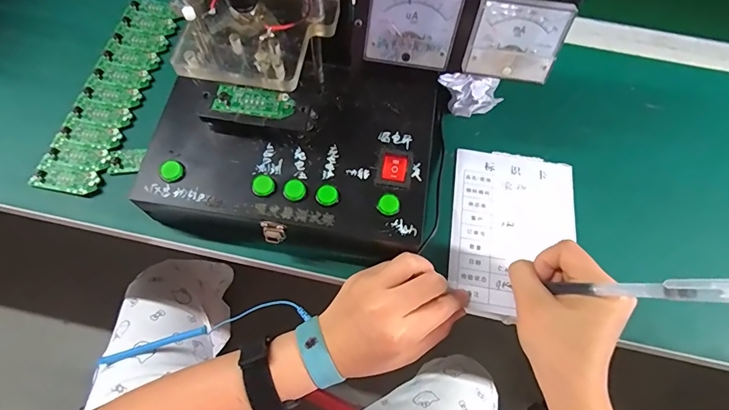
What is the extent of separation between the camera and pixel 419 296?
292mm

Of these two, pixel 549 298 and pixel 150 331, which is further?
pixel 150 331

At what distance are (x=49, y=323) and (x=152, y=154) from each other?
86.2cm

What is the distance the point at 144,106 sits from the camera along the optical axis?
382mm

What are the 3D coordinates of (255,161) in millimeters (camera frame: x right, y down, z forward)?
(-84, -34, 312)

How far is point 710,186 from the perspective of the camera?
0.39m

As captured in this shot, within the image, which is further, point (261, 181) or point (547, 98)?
point (547, 98)

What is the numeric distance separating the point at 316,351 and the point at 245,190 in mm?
135

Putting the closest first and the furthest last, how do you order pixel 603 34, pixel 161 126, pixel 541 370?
pixel 541 370
pixel 161 126
pixel 603 34

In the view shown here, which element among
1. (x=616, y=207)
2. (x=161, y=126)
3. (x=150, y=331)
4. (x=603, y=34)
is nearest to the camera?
(x=161, y=126)

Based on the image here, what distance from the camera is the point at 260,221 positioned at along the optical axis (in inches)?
11.69

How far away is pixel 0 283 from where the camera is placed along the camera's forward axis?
43.26 inches

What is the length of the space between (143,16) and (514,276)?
43.8cm

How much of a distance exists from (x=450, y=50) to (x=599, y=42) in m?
0.23

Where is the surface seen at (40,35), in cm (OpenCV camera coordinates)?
(-33.3, -17.4, 40.8)

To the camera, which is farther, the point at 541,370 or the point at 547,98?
the point at 547,98

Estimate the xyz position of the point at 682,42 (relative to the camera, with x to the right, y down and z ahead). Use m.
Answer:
(0.336, -0.173, 0.442)

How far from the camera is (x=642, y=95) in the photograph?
414 millimetres

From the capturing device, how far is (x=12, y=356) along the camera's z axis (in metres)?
0.85

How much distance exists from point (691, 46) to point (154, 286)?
71.4 centimetres

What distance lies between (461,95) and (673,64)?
0.23 meters

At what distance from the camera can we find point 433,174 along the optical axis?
1.213 ft

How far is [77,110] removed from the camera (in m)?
0.37
